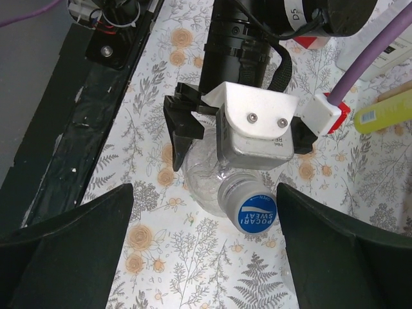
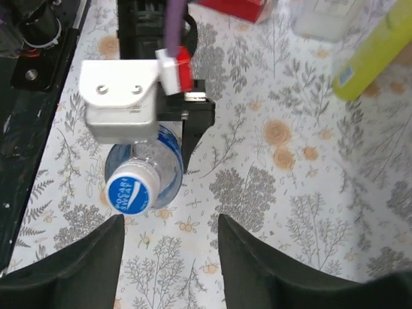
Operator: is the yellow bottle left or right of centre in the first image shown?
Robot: right
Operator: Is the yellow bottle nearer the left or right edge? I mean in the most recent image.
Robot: right
